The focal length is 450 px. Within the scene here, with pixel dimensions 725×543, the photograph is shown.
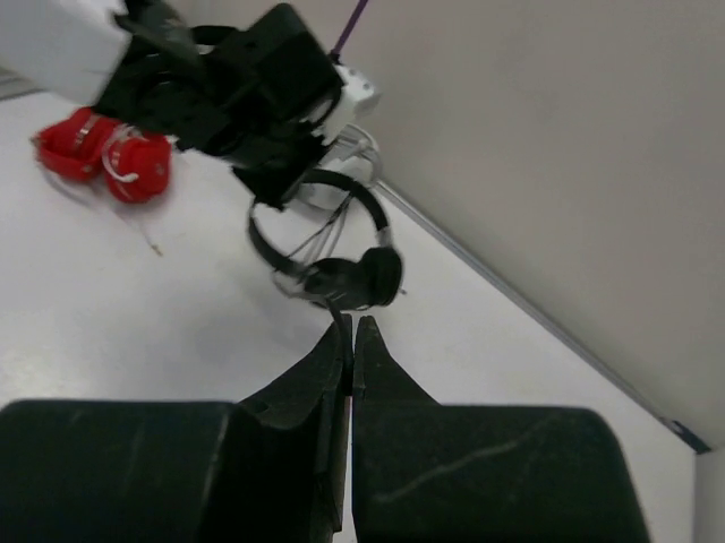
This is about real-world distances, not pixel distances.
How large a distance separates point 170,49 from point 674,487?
822 millimetres

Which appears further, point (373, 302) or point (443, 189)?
point (443, 189)

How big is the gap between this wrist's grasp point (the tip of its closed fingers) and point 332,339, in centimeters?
3.1

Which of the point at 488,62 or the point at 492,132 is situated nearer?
the point at 488,62

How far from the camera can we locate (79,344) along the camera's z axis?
0.454 meters

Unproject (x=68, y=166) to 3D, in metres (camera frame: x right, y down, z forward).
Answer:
(-0.353, -0.118, 0.510)

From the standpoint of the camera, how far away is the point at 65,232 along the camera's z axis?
0.516 m

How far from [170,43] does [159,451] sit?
28.6 centimetres

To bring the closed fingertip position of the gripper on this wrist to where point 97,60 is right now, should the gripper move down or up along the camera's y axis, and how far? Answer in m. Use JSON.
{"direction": "up", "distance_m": 0.129}

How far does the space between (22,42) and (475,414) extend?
11.09 inches

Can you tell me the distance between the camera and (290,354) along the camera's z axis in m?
0.538

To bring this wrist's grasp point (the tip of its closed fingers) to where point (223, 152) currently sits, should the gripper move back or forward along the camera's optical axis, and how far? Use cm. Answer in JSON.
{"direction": "forward", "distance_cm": 17.9}

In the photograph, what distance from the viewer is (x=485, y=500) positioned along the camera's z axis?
2.9 cm

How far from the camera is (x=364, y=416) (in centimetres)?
3.3

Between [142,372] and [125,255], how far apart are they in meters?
0.153

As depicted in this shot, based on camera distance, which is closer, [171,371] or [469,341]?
[171,371]

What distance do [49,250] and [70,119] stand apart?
0.518 ft

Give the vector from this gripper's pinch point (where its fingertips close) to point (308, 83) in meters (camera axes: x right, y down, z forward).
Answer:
(-0.040, -0.151, 0.166)

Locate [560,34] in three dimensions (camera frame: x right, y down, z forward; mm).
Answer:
(234, -292, 549)

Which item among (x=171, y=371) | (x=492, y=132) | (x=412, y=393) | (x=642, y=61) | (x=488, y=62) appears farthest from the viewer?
(x=492, y=132)

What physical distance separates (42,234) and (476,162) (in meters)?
0.595

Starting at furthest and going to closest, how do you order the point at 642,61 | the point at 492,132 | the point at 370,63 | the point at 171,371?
the point at 370,63 → the point at 492,132 → the point at 642,61 → the point at 171,371

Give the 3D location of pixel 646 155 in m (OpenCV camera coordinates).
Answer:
(0.352, -0.145, 0.565)

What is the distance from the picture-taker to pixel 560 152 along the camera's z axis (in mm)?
624

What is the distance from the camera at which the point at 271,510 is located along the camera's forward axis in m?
0.046

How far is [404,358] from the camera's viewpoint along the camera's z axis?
0.600 meters

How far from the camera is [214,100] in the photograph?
0.287 meters
